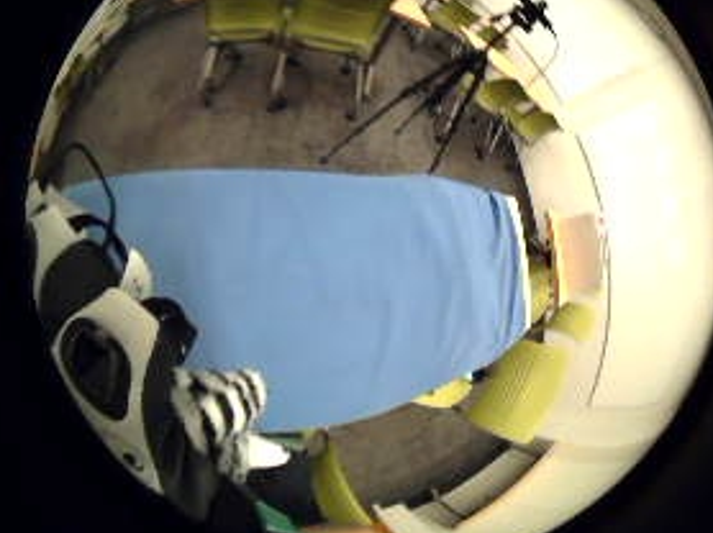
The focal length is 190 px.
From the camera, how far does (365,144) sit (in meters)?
1.132

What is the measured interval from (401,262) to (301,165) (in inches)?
38.06

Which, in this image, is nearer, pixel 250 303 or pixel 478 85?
pixel 250 303

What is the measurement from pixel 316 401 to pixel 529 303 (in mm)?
665

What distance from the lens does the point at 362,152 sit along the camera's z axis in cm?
112.6

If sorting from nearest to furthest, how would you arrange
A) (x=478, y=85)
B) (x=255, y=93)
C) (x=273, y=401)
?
1. (x=273, y=401)
2. (x=478, y=85)
3. (x=255, y=93)

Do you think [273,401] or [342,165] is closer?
[273,401]

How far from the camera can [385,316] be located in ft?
1.124

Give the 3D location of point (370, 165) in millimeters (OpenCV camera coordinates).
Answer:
(82, -649, 1137)

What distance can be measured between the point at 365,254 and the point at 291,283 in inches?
5.21

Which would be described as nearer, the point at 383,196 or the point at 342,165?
the point at 383,196

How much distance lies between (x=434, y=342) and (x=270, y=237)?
0.368 m

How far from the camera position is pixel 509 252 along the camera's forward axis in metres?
0.455

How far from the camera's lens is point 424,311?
1.200ft

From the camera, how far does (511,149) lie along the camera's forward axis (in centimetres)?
160.4

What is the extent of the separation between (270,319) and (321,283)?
3.92 inches

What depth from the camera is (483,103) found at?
3.204 feet

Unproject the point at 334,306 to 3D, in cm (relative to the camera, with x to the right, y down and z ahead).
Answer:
(-3.6, 6.6, 31.8)

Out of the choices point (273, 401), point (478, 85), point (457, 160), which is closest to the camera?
point (273, 401)

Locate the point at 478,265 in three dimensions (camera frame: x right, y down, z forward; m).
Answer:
(0.293, 0.002, 0.414)

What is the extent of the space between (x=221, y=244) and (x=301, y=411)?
309 mm

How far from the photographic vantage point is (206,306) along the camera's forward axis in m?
0.260

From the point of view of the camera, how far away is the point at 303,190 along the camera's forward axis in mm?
309
